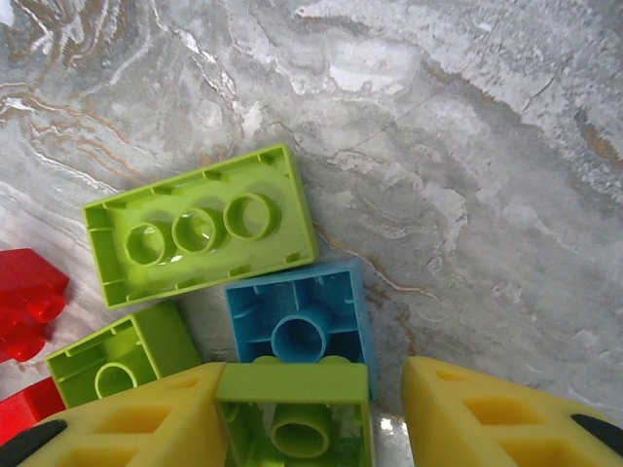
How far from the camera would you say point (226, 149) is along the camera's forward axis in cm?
11.5

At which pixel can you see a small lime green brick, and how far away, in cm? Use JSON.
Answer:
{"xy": [292, 384], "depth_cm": 8.4}

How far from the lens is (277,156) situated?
0.105 meters

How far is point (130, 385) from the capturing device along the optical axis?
10.8 centimetres

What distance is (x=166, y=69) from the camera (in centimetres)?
11.8

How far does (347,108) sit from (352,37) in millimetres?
20

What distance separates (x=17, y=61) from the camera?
5.03 inches

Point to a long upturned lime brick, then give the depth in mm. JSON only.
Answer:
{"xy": [200, 224], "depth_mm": 111}

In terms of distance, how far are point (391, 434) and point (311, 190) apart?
0.075 m

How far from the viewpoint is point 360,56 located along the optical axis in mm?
106

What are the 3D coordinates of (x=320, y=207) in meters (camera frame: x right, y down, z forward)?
(0.002, -0.008, 0.110)

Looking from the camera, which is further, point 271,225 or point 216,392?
point 271,225

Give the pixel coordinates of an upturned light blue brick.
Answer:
(302, 326)

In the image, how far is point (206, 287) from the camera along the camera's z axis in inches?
4.65

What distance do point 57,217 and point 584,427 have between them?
151 millimetres

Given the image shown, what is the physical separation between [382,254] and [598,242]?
0.181 ft

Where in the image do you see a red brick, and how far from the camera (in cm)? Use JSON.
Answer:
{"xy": [24, 302], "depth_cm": 11.2}

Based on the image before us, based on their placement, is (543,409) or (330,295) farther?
(330,295)

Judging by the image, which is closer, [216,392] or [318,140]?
[216,392]

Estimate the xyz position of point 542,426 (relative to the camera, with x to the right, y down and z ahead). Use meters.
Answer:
(0.037, 0.031, 0.060)

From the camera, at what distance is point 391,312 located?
108 millimetres
